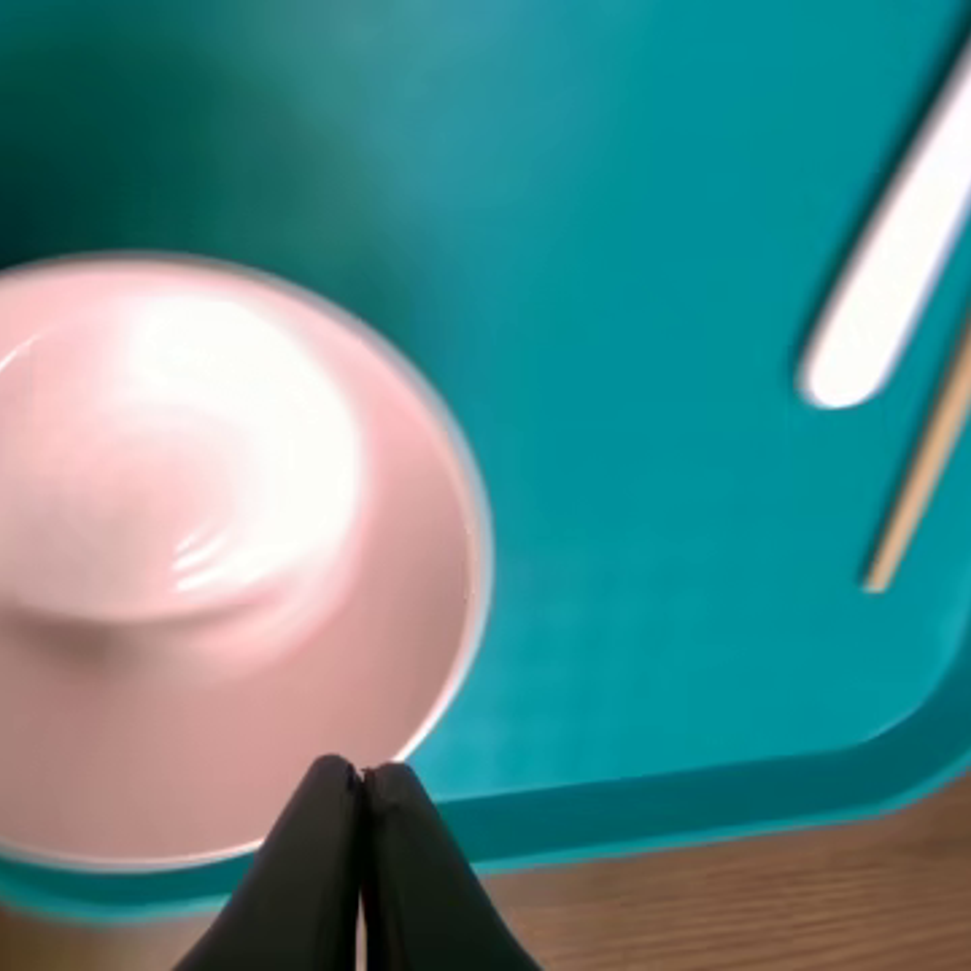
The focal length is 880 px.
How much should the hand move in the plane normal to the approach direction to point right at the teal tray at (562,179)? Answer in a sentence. Go 41mm right and 50mm up.
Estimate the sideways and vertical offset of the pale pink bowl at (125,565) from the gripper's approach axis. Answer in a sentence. Shift 49mm left and 22mm down.
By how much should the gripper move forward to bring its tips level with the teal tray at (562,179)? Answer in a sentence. I'd say 117mm.
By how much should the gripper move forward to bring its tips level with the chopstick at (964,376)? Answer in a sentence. I'd say 131mm.
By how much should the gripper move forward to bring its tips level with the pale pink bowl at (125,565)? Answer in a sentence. I'd say 85mm.
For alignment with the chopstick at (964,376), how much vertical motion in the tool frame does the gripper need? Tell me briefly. 4mm up relative to the gripper axis.
